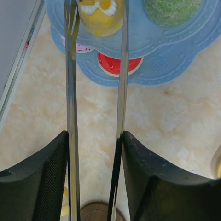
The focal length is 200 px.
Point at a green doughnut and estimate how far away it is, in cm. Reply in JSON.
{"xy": [171, 9], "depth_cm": 17.9}
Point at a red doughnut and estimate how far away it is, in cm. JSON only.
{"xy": [113, 64], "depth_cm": 27.9}
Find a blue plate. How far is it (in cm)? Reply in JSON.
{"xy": [173, 51], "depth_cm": 28.7}
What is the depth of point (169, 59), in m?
0.285
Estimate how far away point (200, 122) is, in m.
0.288
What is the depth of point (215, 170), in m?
0.285
